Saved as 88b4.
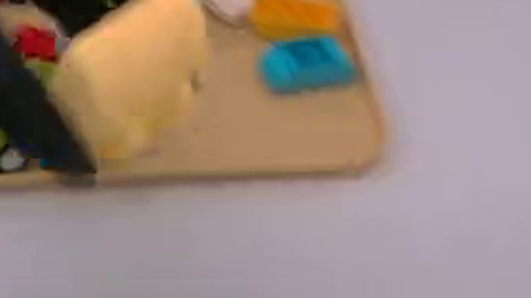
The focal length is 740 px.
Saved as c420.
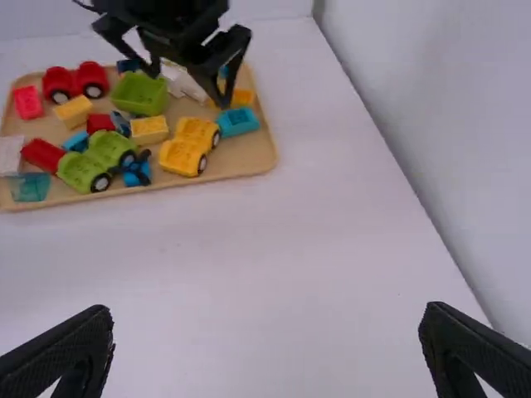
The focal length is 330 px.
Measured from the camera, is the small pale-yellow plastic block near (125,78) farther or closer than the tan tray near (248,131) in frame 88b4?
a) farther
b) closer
b

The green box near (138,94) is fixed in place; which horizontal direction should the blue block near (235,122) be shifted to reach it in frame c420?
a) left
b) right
a

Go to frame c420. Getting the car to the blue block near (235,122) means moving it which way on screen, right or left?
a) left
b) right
b

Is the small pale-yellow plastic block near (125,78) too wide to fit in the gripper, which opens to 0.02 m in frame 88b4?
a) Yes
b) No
a

